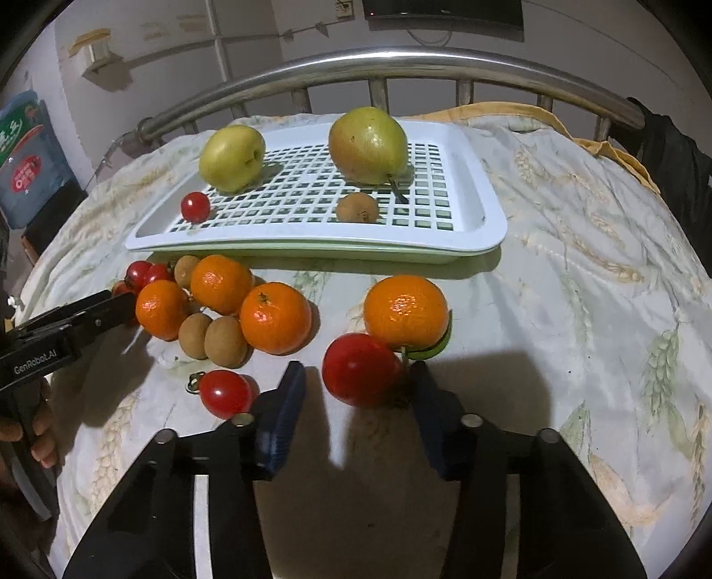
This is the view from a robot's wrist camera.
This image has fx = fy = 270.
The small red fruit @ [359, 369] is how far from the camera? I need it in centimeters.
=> 10.3 cm.
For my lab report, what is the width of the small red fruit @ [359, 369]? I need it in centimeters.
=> 3.1 cm.
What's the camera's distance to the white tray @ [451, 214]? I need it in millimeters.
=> 187 mm.
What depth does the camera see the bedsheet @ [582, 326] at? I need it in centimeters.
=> 12.0 cm.
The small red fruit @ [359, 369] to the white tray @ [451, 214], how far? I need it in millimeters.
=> 141 mm.
